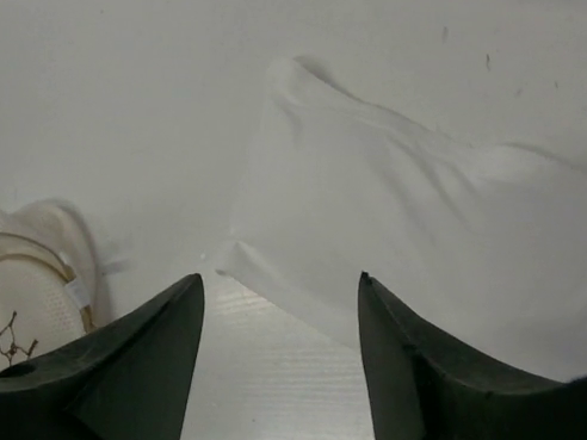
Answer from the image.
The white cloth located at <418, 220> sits 296 millimeters from the camera.
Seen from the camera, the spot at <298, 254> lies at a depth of 328 millimeters.
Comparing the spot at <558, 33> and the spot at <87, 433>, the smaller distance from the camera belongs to the spot at <87, 433>.
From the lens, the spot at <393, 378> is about 97 millimeters away.
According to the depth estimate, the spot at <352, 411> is 291 millimeters from the camera.
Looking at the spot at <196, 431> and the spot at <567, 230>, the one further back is the spot at <196, 431>.
